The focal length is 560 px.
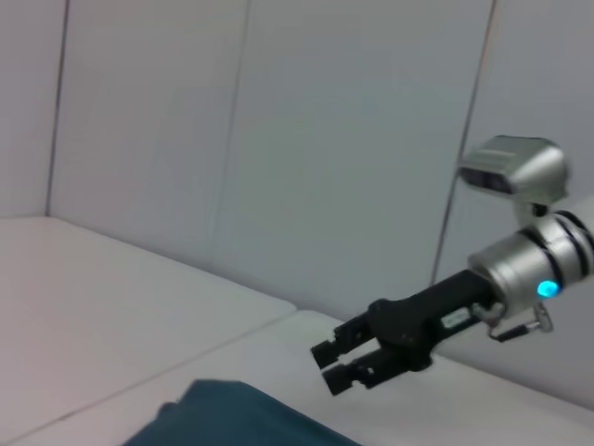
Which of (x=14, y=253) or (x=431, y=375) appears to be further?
(x=14, y=253)

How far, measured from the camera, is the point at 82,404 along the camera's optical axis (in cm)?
52.3

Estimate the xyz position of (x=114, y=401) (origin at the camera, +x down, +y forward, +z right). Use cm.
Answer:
(16.5, 53.7, -16.6)

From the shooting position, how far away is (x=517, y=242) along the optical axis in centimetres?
48.7

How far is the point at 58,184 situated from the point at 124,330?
57.5 cm

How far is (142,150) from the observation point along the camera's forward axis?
106.7 centimetres

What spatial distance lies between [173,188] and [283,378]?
0.506 metres

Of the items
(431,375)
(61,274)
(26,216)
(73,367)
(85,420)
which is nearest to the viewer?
(85,420)

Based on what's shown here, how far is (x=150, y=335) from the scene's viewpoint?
0.699 meters

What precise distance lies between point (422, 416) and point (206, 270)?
0.511 metres

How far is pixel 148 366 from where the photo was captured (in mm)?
621

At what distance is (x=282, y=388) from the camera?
627 millimetres

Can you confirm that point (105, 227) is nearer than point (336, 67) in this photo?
No

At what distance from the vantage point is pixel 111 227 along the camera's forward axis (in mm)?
1114

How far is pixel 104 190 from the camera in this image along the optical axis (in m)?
1.114

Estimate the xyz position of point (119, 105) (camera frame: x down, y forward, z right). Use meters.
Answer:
(-0.231, 1.081, -0.326)

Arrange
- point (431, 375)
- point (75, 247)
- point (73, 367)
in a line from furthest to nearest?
point (75, 247) > point (431, 375) > point (73, 367)

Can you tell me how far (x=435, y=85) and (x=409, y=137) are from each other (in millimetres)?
80

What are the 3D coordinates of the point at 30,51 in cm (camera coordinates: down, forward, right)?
(-32.5, 105.8, -48.2)

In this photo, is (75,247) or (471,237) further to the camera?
(75,247)

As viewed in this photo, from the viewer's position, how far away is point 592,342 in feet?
2.477

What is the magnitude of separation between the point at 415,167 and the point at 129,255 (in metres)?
0.527

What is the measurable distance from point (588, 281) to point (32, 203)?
99.4 cm
